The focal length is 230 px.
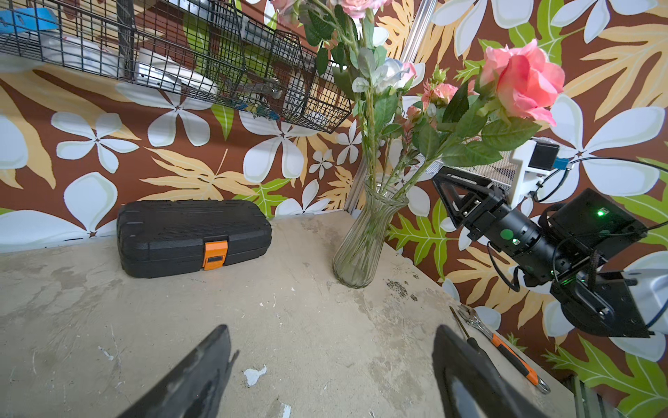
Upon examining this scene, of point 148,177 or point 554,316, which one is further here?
point 554,316

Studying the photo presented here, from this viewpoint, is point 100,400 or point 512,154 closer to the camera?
point 100,400

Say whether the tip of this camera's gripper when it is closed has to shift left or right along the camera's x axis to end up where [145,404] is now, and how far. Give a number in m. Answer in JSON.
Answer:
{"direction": "left", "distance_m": 0.047}

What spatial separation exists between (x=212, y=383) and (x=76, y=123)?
469mm

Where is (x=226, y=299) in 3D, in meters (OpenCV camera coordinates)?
(-0.179, 0.146, 0.394)

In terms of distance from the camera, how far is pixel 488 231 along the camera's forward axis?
0.343 m

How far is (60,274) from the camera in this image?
13.07 inches

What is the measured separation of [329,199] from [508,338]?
63.9 cm

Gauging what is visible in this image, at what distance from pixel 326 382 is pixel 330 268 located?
25.0 centimetres

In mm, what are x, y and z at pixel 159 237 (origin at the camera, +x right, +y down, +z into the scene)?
(-271, 45, 364)

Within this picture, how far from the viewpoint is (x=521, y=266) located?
0.351 m

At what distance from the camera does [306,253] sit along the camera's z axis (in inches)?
22.73

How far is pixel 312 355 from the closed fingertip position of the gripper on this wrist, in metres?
0.317

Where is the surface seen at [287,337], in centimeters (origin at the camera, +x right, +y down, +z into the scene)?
(-7.2, 19.5, 37.2)

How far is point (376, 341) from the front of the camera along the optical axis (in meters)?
0.427

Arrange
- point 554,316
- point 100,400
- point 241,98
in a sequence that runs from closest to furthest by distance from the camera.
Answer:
point 100,400 < point 241,98 < point 554,316

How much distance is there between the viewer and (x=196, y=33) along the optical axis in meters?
0.384

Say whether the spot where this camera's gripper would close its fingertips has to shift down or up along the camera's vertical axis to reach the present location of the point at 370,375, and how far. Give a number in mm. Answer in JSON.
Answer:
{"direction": "down", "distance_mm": 198}

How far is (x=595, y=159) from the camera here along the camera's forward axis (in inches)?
19.22

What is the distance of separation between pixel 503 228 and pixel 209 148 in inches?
21.59

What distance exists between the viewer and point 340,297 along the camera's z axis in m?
0.491

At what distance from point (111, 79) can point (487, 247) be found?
85.5cm

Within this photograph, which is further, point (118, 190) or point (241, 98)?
point (118, 190)

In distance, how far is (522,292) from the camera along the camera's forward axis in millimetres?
589

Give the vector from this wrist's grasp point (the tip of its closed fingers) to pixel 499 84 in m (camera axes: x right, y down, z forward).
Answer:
(0.182, -0.175, 0.159)

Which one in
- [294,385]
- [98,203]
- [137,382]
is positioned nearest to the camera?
[137,382]

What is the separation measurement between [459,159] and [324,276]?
0.351 metres
